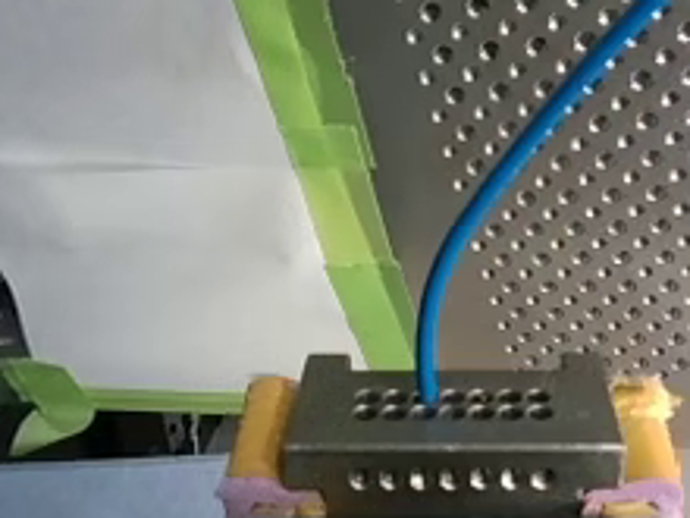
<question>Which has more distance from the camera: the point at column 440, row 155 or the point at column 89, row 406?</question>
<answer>The point at column 89, row 406</answer>
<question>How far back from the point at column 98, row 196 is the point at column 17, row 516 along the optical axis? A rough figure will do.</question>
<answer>0.19 metres</answer>
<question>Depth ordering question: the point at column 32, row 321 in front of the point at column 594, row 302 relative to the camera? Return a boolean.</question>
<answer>False</answer>
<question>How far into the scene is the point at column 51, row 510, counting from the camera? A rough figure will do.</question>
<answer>0.72 metres</answer>
